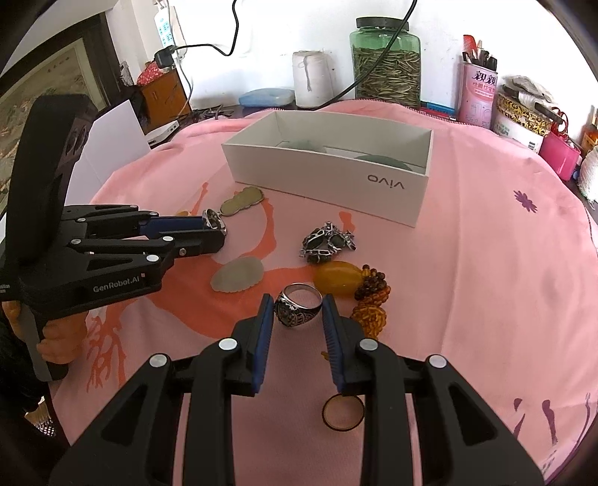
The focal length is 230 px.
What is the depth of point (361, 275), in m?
0.12
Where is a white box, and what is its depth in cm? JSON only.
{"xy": [391, 193], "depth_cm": 14.7}
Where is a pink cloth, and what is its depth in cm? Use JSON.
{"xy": [493, 280], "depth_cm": 11.4}
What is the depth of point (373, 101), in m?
0.28
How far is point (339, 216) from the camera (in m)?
0.18
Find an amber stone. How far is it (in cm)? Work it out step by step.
Position in the image: (339, 279)
Edges: (335, 296), (340, 261)
Size in the image = √((340 - 335)² + (296 - 261)²) = 35 px
True size ≈ 2.1 cm
Distance from the camera = focal length · true size / size in the image = 230 · 2.1 / 35 = 13.8 cm
